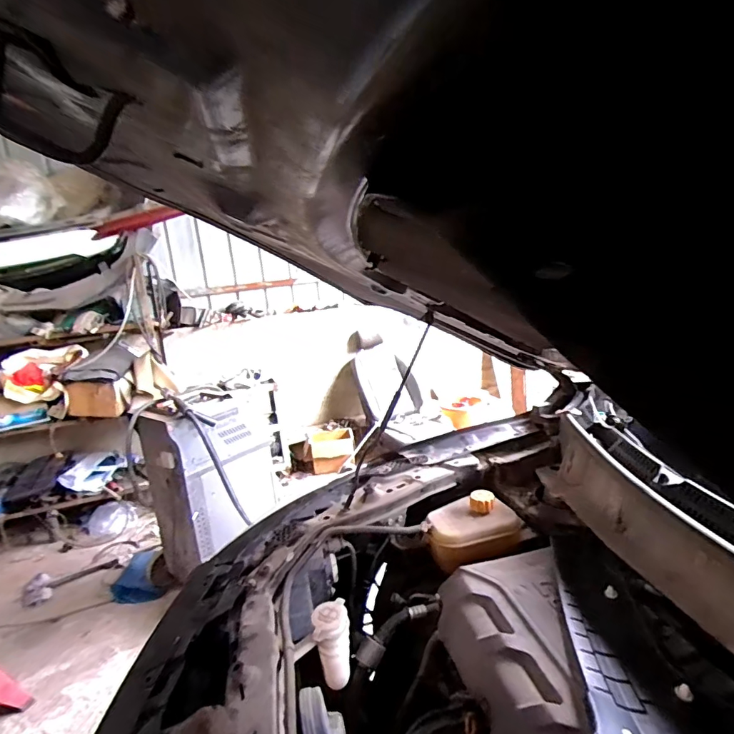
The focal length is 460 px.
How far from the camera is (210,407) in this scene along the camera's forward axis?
227.1cm

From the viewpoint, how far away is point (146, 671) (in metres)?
0.671

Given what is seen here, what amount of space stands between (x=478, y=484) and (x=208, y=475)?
1507 mm

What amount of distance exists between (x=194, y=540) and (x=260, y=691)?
1851mm

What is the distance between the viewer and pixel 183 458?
2.086 meters

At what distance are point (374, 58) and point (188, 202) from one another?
0.330 m

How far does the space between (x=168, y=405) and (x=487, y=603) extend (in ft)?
5.816

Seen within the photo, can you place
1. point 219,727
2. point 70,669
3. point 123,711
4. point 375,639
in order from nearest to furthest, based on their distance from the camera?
point 219,727 → point 123,711 → point 375,639 → point 70,669

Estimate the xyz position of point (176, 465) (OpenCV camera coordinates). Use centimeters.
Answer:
(-87.2, 45.3, 211.6)

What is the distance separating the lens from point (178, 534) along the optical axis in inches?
90.34

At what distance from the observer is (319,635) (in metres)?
0.730

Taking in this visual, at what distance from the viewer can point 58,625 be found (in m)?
2.203

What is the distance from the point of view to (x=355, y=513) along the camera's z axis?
992 mm

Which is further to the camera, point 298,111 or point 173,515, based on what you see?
point 173,515

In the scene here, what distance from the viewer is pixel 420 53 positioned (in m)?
0.578

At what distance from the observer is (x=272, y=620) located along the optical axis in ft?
2.560

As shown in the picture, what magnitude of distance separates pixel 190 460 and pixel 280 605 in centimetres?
144.1

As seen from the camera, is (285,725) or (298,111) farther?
(285,725)

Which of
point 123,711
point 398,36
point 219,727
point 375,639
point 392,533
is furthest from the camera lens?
point 392,533

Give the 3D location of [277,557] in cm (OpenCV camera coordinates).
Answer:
(-17.5, 37.1, 90.1)

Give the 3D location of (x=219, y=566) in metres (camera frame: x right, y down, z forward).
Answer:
(-0.283, 0.383, 0.887)

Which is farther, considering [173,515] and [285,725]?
[173,515]

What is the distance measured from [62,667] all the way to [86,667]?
0.133 meters
